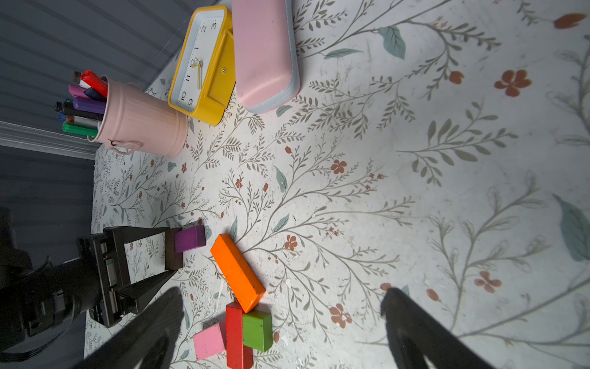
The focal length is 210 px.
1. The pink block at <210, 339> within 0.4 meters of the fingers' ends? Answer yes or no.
Yes
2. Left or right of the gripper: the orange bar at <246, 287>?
Should be left.
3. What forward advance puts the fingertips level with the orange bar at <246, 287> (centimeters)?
Approximately 9.6 centimeters.
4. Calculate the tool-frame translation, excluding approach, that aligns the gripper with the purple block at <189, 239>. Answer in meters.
You'd move 0.145 meters left and 0.121 meters down.
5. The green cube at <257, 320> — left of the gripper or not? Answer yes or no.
Yes
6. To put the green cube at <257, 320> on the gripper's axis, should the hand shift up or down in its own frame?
Go down.
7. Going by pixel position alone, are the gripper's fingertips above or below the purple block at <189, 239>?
In the image, the gripper's fingertips are below the purple block at <189, 239>.
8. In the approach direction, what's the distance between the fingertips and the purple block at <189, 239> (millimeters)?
175 millimeters in the pointing direction.
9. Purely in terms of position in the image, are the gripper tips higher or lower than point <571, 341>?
The gripper tips are higher in the image.
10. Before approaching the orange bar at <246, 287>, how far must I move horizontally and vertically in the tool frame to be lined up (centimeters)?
The gripper should go 4.6 centimeters left and 11.7 centimeters down.
